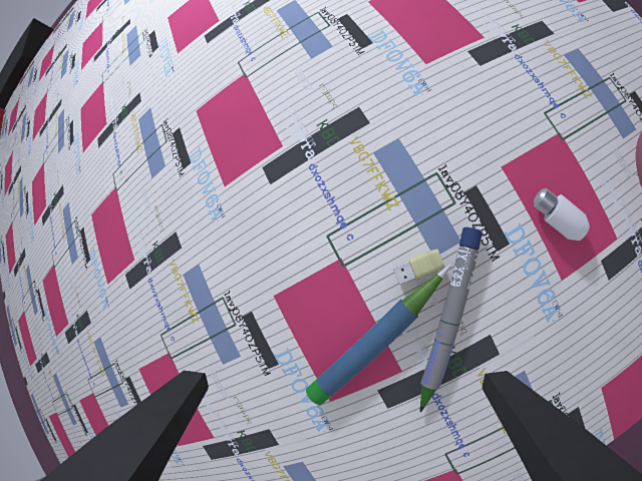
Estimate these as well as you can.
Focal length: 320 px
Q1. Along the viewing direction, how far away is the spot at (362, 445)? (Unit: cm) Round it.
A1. ~21 cm

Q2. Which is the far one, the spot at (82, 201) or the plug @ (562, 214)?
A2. the spot at (82, 201)

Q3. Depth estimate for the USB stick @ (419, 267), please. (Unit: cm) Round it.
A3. ~20 cm

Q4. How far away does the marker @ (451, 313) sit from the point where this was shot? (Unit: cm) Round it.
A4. ~19 cm

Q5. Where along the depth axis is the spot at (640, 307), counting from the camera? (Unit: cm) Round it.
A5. ~15 cm

